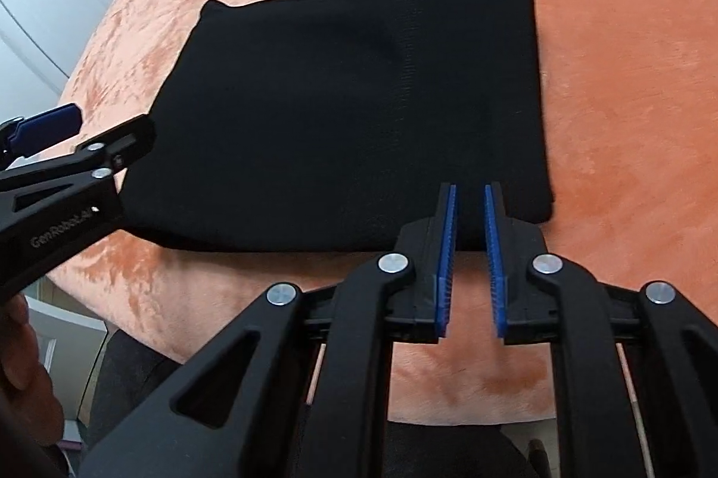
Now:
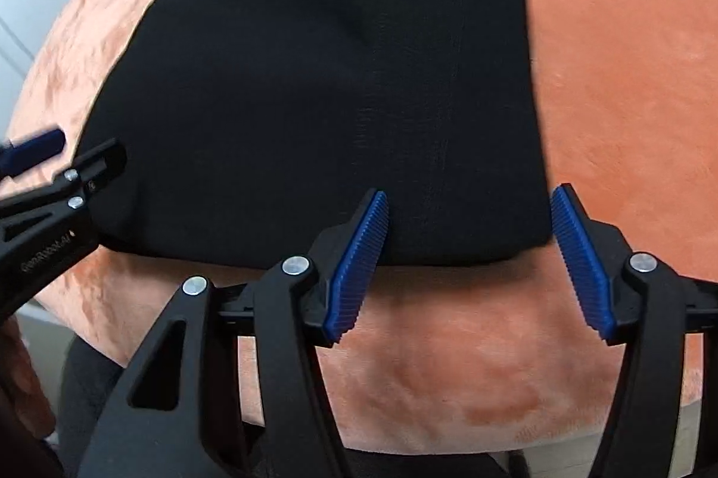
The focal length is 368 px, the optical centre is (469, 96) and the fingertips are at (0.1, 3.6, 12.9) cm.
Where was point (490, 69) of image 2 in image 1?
[502, 87]
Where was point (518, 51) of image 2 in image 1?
[526, 67]
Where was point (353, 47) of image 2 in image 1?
[387, 72]
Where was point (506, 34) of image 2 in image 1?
[516, 56]
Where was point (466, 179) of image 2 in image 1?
[482, 181]
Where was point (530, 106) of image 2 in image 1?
[536, 114]
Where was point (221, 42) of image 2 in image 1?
[266, 68]
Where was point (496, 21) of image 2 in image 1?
[507, 45]
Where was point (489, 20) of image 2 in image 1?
[502, 44]
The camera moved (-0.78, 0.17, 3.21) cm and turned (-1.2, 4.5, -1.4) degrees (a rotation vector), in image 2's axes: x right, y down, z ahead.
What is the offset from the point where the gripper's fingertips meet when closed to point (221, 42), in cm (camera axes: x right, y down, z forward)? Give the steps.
In image 1: (266, 68)
Lens distortion: large, but it has little effect on this depth
Without the rotation = (266, 68) rotated by (1.2, -4.5, 1.4) degrees = (227, 53)
Disparity in y = 53 - 42 = 11 px
Pixels from centre = 53 - 96 = -43 px
Depth = (focal length · move down - pixels from centre · move ahead) / disparity = (368 · 0.17 - (-43) · 3.21) / 11 = (62.56 - (-138.03)) / 11 = 200.59 / 11 = 18.2 cm
Right of the camera ≈ -14.8 cm
Down from the camera ≈ -3.3 cm
Offset = (right, down, depth) - fingertips = (-14.8, -3.3, 18.2) - (0.1, 3.6, 12.9) = (-14.9, -6.9, 5.3) cm
Between the fingers? no
